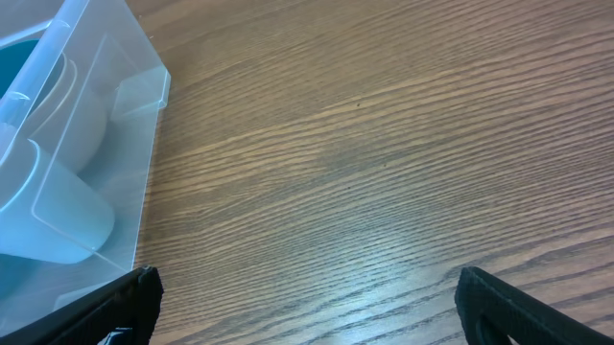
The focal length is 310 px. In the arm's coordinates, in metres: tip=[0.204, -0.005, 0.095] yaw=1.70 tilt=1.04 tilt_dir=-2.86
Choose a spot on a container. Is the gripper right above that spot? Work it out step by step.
Container: pixel (86, 95)
Going straight down, the gripper lands at: (350, 331)
Offset right in the picture: about -0.179 m
Offset up in the picture: about 0.155 m
Picture right, in the arm's axes = (cos(yaw), sin(yaw)) = (cos(1.70), sin(1.70)) = (-0.129, 0.992)
Picture up, in the arm's axes = (-sin(yaw), cos(yaw)) = (-0.992, -0.129)
Move = offset right * picture right + offset up * picture up = -0.179 * (-0.129, 0.992) + 0.155 * (-0.992, -0.129) = (-0.131, -0.198) m
Target = tip + move = (0.204, -0.005) + (-0.131, -0.198) = (0.073, -0.203) m
Distance to move = sqrt((-0.131)^2 + (-0.198)^2) = 0.237 m
Lined up (within 0.02 m)? 0.237 >= 0.02, so no
